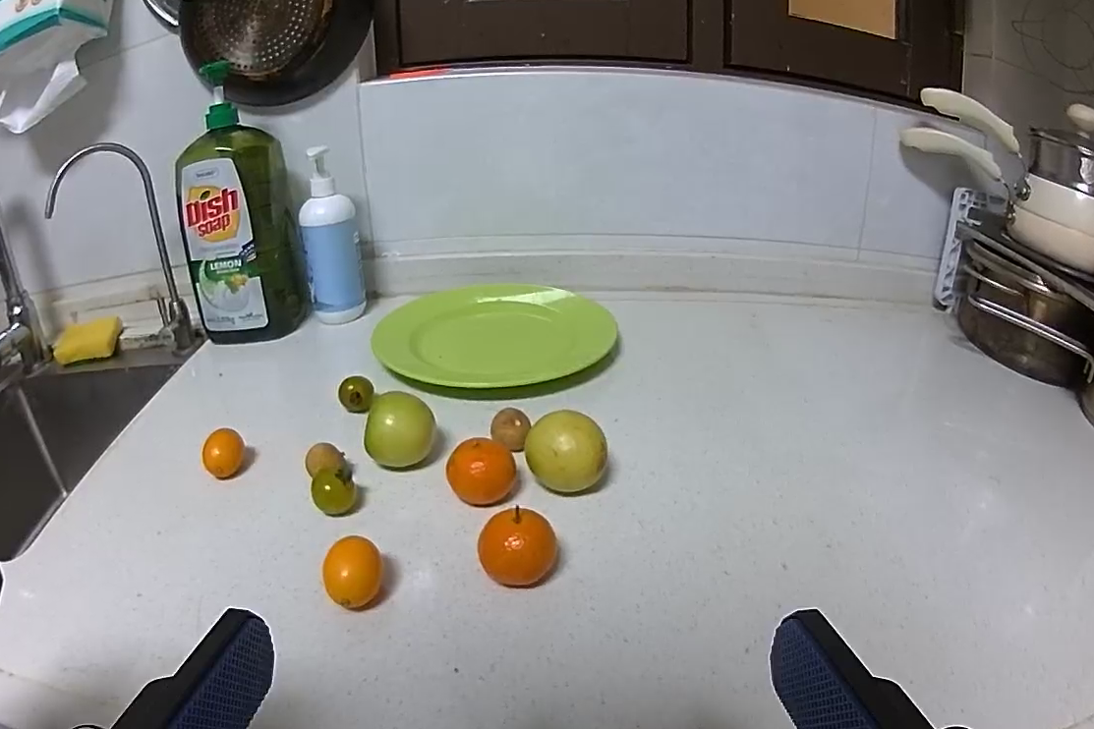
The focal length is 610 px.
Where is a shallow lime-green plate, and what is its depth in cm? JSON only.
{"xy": [489, 335], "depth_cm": 56.4}
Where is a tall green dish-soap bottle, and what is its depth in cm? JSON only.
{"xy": [238, 228], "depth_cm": 51.8}
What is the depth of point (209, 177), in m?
0.485
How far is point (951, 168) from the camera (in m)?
0.572
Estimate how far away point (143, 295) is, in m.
0.671
